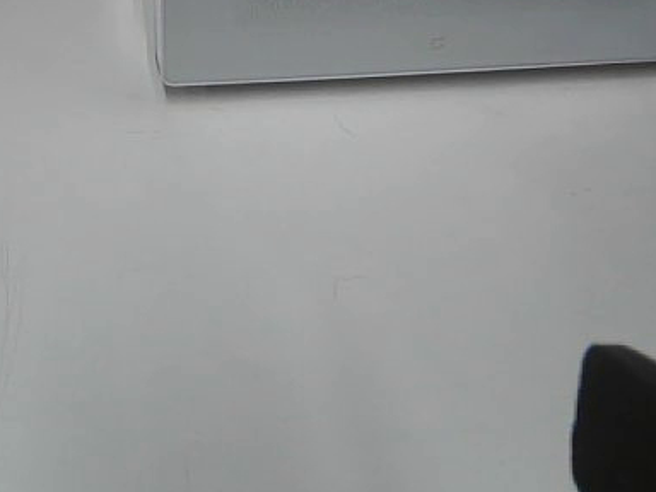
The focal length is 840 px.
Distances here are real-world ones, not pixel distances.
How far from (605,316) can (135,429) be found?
25.2 centimetres

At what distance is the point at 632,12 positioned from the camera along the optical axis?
0.562 metres

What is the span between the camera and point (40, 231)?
17.68 inches

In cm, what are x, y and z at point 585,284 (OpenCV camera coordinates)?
(13.9, 2.0, 47.7)

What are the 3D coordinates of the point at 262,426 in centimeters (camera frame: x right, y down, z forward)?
(-3.1, 8.4, 39.6)

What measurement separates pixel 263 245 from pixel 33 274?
0.408ft

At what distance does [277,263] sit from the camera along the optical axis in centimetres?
45.8

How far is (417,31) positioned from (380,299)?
0.182m

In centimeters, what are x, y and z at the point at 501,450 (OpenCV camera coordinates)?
(7.9, 9.4, 40.7)

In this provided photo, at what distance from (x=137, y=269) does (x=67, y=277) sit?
0.037m

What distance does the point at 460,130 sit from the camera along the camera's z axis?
545 mm

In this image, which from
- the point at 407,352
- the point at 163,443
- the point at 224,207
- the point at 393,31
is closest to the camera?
the point at 163,443

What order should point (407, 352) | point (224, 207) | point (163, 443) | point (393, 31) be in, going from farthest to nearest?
point (393, 31) > point (224, 207) > point (407, 352) > point (163, 443)

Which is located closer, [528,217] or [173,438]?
[173,438]

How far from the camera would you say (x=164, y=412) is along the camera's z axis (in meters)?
0.393

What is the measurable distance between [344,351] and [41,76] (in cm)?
27.1

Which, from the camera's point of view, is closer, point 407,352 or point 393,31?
point 407,352

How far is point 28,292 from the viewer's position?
16.68 inches

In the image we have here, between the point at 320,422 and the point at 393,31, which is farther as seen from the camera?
the point at 393,31

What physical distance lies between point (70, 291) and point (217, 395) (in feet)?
0.318

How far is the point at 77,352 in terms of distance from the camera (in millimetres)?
406

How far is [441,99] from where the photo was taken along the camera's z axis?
56.2cm

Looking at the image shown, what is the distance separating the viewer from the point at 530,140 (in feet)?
1.796
